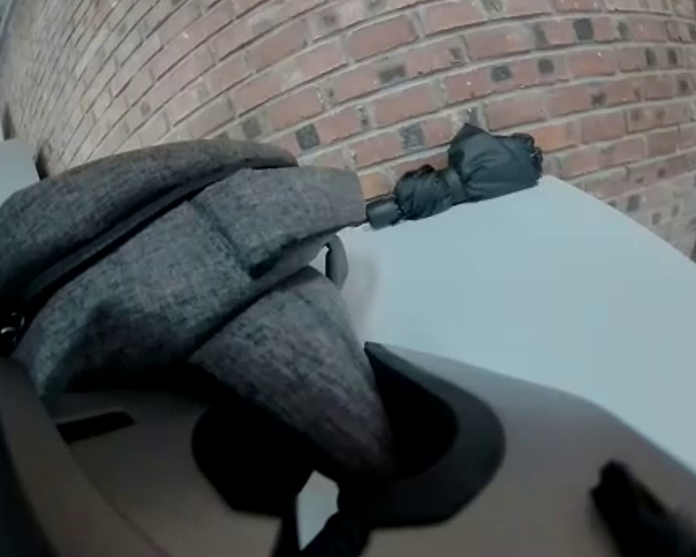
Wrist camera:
Along the camera's viewing axis, pixel column 250, row 49 is 297 mm out.
Measured point to point, pixel column 250, row 49 and pixel column 415, row 225 are 426 mm apart.
Seen from the camera, of pixel column 462, row 235 and pixel column 397, row 110 the further one is pixel column 397, row 110.
Pixel column 415, row 225 has a depth from the camera of 335 mm.
From the look of it, pixel column 445, row 229 is 300 mm from the camera.
The scene depth at pixel column 496, row 188 is 300 mm.
The distance from the camera to pixel column 237, row 60 is 312 mm.
